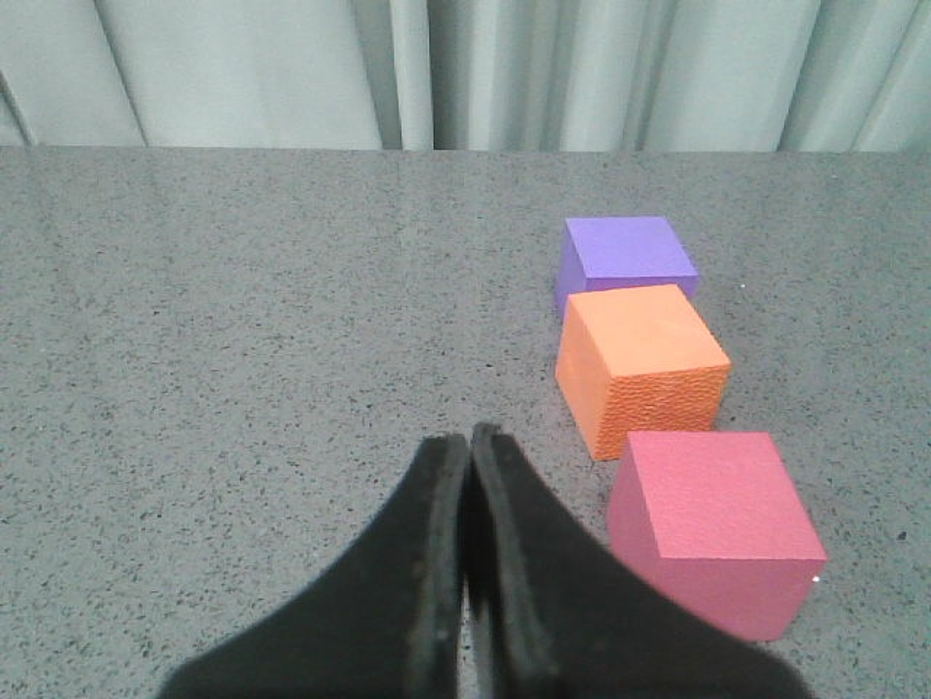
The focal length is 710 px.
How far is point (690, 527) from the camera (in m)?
0.260
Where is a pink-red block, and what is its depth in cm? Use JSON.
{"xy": [709, 523], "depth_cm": 26.1}
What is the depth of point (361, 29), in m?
0.579
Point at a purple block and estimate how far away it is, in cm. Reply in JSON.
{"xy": [634, 251], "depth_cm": 40.1}
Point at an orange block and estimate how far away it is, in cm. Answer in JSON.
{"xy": [642, 364], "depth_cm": 32.7}
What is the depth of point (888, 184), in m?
0.597
